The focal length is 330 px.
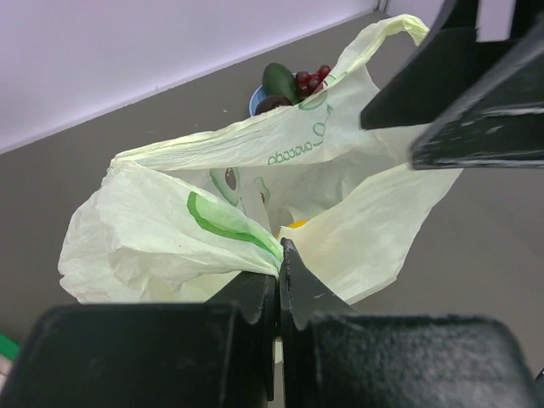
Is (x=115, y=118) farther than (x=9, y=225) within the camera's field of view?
Yes

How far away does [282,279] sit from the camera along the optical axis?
101 mm

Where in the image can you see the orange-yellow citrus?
[296,223]

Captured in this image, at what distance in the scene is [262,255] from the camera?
11.3 cm

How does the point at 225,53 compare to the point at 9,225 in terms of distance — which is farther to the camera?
the point at 225,53

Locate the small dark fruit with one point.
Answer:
[274,103]

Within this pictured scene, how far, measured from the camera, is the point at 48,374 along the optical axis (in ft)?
0.10

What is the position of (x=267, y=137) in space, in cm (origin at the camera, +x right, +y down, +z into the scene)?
(-0.7, -5.1, 25.4)

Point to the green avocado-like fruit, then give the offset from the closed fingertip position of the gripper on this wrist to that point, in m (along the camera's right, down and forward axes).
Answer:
[275,77], offset (-0.002, -0.237, 0.420)

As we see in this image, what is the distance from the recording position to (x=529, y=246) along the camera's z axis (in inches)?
18.31

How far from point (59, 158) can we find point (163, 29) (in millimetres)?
288

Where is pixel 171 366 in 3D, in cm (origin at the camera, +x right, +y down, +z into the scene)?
(-1.0, 1.5, 3.1)

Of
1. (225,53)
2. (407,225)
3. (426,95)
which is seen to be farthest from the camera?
(225,53)

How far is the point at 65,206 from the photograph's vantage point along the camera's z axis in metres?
0.48

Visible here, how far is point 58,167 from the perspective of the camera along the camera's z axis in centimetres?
52.2

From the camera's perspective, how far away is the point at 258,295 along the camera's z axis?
86 millimetres

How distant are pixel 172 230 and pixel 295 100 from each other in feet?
1.60

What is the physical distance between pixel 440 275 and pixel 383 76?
43.8 centimetres

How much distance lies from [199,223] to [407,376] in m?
0.10

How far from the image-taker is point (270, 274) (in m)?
0.10
